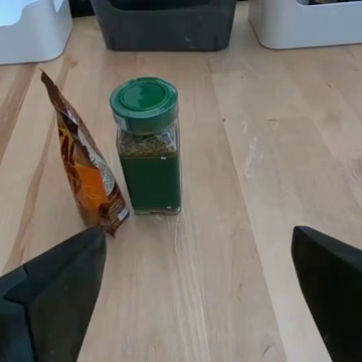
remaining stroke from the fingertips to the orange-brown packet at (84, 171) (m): 0.106
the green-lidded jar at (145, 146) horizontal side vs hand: left
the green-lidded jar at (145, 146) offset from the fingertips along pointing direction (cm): 11.8
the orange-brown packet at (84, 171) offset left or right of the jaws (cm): left 6.5
